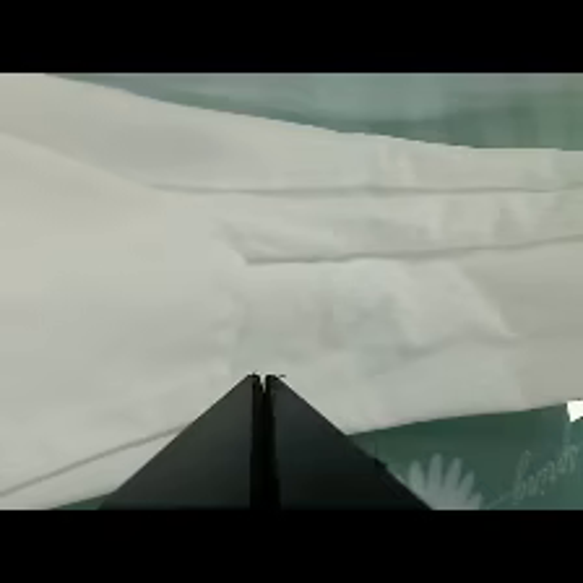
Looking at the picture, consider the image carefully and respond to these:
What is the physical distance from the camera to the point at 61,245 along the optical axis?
0.899ft

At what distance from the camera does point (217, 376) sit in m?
0.317

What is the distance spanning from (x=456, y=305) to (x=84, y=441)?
0.267 meters

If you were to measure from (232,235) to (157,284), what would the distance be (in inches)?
2.01

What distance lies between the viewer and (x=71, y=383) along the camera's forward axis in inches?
10.78

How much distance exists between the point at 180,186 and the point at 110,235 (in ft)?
0.149

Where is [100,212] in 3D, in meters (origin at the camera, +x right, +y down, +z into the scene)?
(-0.078, -0.041, 0.285)

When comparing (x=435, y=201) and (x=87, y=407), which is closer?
(x=87, y=407)

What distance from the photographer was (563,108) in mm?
522

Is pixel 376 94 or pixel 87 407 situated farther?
pixel 376 94

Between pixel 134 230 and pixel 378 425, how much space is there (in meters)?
0.191

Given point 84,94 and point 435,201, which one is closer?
point 84,94

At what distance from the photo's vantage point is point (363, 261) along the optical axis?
38.1 centimetres

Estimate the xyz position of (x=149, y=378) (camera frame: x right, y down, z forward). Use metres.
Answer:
(-0.058, 0.036, 0.296)

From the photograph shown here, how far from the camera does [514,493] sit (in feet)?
1.505

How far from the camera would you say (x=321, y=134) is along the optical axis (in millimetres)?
365

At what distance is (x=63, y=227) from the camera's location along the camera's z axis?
0.275 m

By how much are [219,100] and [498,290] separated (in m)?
0.253

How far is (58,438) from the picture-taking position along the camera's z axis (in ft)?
0.884

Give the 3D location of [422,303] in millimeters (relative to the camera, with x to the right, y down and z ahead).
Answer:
(99, 1, 410)

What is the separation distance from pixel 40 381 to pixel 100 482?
53mm
